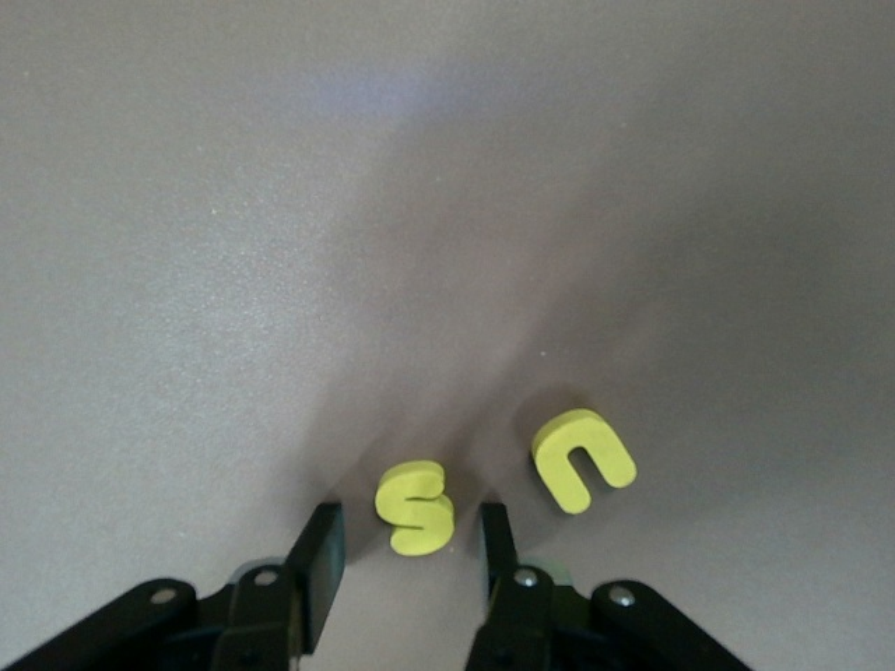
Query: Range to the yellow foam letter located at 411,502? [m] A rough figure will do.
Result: The depth is 0.15 metres.
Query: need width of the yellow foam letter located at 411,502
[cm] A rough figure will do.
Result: The yellow foam letter located at 411,502: about 2 centimetres.
